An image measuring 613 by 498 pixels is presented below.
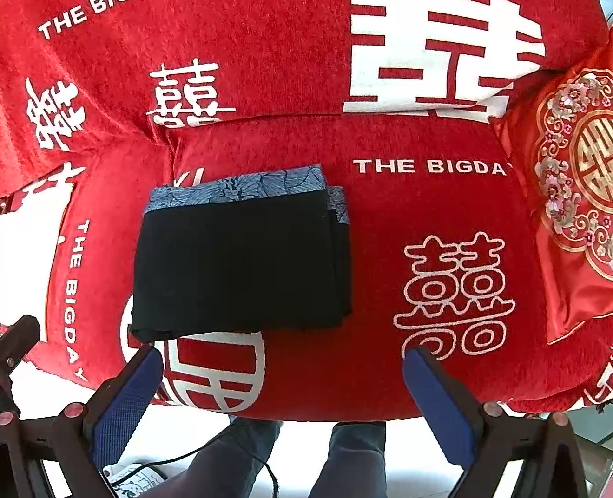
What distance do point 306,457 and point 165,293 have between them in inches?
33.71

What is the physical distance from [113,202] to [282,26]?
457 mm

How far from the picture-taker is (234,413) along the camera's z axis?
1.222 feet

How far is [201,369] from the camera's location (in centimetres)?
36.5

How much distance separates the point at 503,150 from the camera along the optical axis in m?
0.424

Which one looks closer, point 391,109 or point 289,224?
point 289,224

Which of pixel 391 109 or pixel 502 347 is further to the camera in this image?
pixel 391 109

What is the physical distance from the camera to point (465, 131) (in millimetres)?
443

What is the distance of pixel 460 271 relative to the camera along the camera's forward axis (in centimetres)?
36.3

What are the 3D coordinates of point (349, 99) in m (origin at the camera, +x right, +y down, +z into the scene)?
(0.077, -0.255, 0.437)

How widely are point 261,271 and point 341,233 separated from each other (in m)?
0.105

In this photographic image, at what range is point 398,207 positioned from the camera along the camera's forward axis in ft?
1.318

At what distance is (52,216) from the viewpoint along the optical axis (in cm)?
47.4

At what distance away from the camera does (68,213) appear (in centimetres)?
47.5

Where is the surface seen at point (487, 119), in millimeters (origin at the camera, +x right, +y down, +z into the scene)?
(367, -263, 447)

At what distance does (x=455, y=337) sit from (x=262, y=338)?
265 mm
